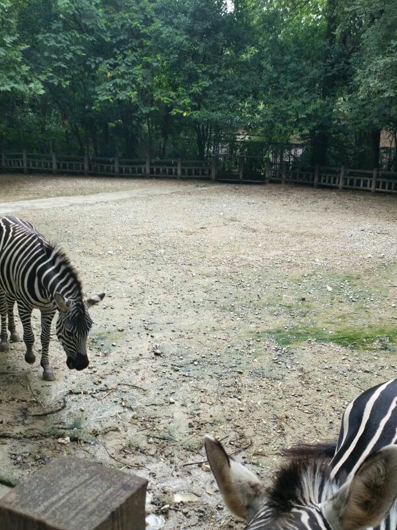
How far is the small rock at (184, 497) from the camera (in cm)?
351.8
